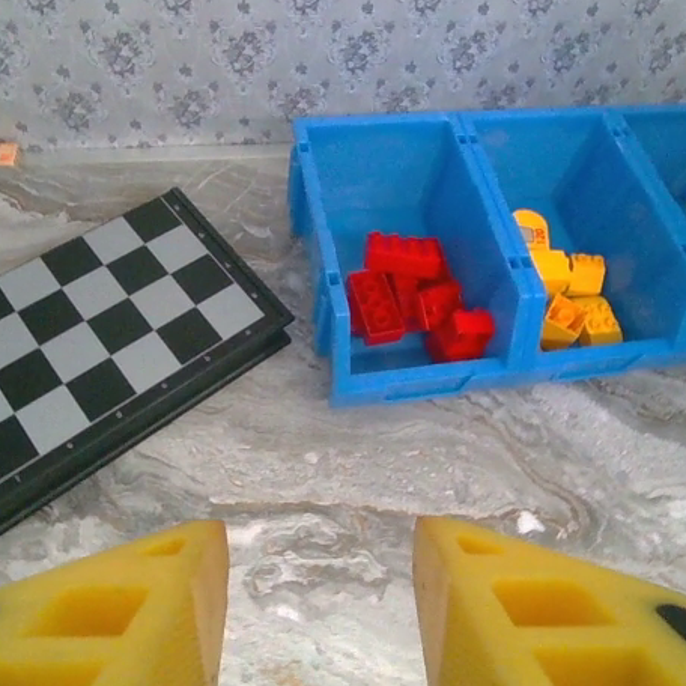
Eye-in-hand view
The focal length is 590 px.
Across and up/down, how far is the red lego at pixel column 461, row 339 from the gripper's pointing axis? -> right: 4.6 in, down: 5.6 in
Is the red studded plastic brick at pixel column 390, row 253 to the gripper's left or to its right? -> right
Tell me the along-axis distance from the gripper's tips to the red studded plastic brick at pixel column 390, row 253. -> 16.6 in
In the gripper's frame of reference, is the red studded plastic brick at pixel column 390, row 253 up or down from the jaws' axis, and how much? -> down: 3.5 in
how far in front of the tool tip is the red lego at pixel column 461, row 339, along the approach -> 14.3 in
